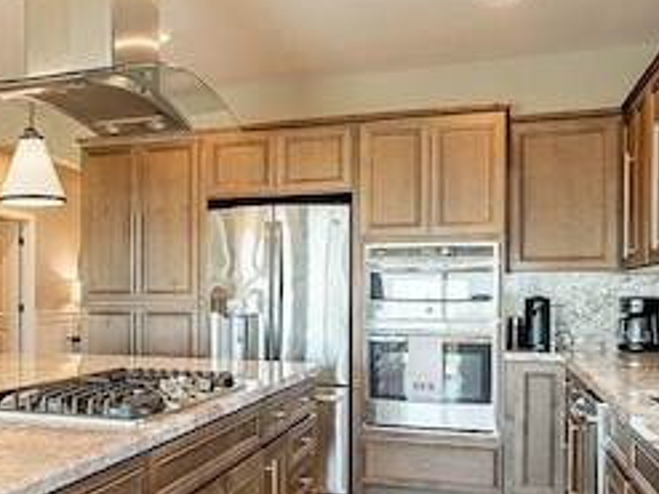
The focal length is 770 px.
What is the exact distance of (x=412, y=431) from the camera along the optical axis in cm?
467

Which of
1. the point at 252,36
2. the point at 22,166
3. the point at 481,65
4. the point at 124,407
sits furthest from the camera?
the point at 481,65

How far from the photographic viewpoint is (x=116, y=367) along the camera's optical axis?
327 centimetres

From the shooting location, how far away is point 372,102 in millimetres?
5507

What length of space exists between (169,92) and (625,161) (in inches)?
119

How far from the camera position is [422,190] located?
4.76 metres

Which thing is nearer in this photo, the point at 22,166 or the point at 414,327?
the point at 22,166

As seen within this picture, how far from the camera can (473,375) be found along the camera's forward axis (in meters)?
4.65

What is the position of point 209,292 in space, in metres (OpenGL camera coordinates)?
(-0.80, -0.30, -4.90)

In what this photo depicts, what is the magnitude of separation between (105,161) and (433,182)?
2144 millimetres

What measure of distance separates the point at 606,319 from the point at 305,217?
1956mm

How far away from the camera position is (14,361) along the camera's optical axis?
340 centimetres

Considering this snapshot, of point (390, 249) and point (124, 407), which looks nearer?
point (124, 407)

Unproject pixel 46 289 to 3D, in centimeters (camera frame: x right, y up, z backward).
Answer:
(-345, -52, -884)

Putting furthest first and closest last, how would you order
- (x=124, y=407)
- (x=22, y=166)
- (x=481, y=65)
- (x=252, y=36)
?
(x=481, y=65)
(x=252, y=36)
(x=22, y=166)
(x=124, y=407)

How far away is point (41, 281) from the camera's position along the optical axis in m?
8.71

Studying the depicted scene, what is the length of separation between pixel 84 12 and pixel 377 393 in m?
3.08

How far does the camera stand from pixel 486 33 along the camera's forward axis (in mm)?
4762

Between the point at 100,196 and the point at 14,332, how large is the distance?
3925 millimetres

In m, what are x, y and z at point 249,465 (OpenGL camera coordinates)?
(-0.28, -0.75, -2.58)

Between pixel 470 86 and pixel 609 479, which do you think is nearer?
pixel 609 479

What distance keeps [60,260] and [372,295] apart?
18.8 feet

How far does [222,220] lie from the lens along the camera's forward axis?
4894 millimetres
